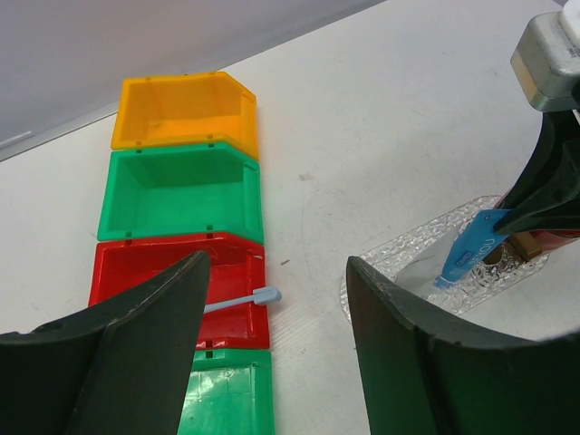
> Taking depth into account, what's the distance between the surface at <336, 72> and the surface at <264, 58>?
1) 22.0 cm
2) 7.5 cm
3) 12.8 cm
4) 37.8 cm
3)
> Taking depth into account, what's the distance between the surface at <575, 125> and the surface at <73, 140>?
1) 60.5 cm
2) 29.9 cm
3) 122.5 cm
1)
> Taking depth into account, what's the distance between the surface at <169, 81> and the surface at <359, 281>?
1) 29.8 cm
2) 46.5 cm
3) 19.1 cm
2)
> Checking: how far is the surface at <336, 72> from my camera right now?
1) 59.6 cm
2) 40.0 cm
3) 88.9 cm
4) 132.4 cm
1)
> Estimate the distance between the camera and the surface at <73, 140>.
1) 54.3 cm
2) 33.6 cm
1)
